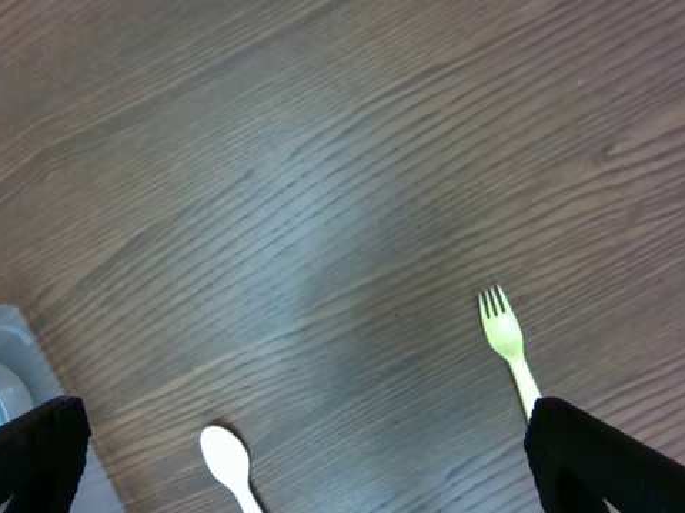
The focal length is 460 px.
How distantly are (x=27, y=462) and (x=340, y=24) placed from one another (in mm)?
368

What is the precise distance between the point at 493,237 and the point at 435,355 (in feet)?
0.335

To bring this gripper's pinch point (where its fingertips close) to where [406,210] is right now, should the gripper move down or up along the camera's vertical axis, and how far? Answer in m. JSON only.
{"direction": "up", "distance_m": 0.071}

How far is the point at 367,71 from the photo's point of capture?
14.39 inches

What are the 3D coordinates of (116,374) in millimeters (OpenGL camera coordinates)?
(-188, -98, -368)

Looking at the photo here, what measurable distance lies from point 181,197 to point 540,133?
28.5 cm

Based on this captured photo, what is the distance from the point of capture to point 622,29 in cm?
36.6

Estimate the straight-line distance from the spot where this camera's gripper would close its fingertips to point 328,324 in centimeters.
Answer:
27.5

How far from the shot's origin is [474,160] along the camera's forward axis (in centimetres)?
36.8

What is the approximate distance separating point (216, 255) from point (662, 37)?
0.378m

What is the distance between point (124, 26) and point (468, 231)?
32.4 centimetres

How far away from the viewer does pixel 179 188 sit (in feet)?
1.200

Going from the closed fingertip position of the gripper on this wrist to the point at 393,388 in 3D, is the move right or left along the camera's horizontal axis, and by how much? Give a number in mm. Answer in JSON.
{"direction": "right", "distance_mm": 48}

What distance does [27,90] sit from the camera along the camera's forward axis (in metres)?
0.363

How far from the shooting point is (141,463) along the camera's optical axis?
370mm

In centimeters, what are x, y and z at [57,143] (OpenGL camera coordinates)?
(-23.8, 9.5, -36.4)

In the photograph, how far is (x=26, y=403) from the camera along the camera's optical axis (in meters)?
0.346

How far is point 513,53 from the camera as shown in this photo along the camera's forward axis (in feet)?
1.201

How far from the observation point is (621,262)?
14.57 inches

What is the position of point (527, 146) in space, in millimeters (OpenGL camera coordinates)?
(141, 85, -368)

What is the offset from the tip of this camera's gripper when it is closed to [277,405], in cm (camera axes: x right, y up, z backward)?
(-4.4, -8.6, -27.5)

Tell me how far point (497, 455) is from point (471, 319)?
10.8 centimetres
